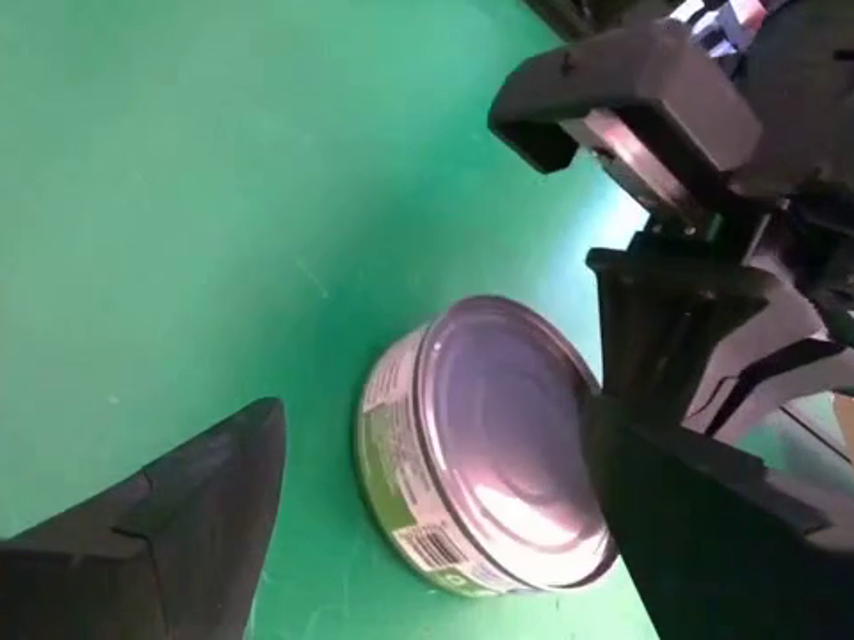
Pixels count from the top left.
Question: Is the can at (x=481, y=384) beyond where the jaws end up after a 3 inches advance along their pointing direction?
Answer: No

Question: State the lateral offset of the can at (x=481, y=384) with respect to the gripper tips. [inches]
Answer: Right by 0.6 inches

